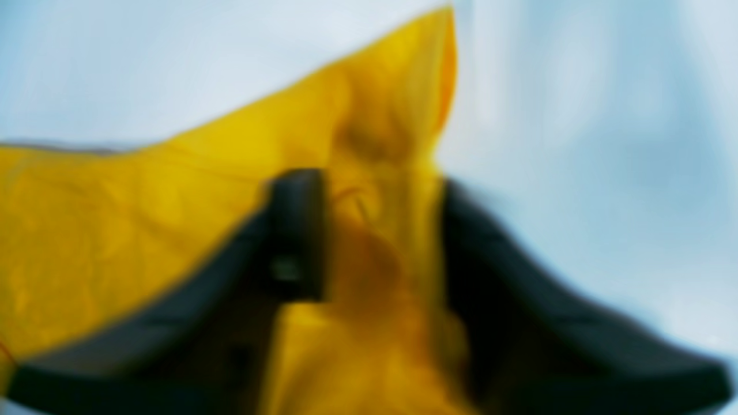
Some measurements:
Measured from the camera, the point at (x=6, y=87) is twenty-five centimetres away.
From where the picture was taken, the point at (x=18, y=73) is about twenty-five centimetres away.
The distance from the camera to the point at (x=122, y=93) comes out to twenty-one centimetres.
In this image, the depth of the point at (x=80, y=37) is roughly twenty-two centimetres.
